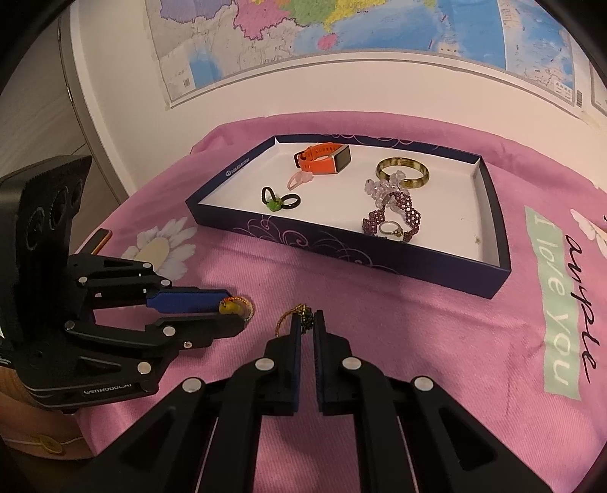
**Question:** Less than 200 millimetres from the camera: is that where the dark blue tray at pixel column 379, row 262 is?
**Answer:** yes

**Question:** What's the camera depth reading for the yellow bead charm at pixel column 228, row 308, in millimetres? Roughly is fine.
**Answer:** approx. 148 millimetres

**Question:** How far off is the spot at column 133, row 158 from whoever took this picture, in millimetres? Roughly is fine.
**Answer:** approx. 812 millimetres

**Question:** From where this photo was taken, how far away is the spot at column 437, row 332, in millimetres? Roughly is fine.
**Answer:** approx. 120 millimetres

